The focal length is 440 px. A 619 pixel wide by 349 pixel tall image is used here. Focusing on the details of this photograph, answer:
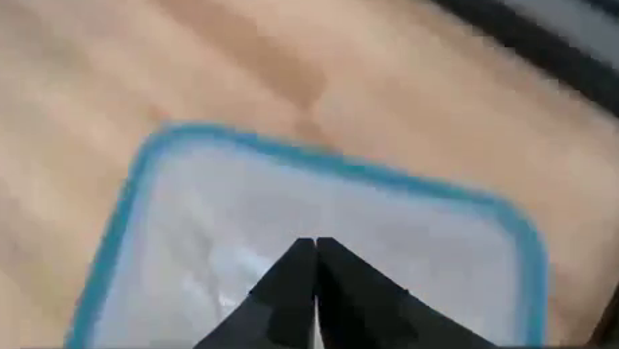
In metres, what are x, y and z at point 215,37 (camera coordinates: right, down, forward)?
(-0.068, -0.099, 0.311)

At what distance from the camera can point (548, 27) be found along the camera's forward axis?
35.1 centimetres

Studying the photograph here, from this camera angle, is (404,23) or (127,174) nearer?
(127,174)

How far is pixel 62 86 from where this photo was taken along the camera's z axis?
28.4 centimetres

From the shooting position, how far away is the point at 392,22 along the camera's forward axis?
1.097 ft

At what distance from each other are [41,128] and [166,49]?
100 millimetres

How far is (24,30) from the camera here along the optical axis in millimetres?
295

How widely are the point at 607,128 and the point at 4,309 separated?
0.415m

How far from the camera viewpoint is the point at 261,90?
0.301m

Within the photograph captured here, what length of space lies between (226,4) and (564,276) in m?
0.297

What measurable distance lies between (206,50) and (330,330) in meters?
0.262

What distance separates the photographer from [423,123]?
30.8cm

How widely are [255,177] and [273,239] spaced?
0.139ft

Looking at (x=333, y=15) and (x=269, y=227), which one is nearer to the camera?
(x=269, y=227)

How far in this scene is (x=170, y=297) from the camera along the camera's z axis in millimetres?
250

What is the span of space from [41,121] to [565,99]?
369mm

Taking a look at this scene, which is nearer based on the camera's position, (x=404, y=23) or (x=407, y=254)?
(x=407, y=254)

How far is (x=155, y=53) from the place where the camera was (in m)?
0.301

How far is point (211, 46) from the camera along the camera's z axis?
0.309m

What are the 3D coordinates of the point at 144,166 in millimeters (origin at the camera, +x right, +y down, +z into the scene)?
(-107, -5, 274)

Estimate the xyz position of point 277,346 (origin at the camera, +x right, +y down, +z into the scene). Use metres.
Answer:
(-0.004, 0.022, 0.056)
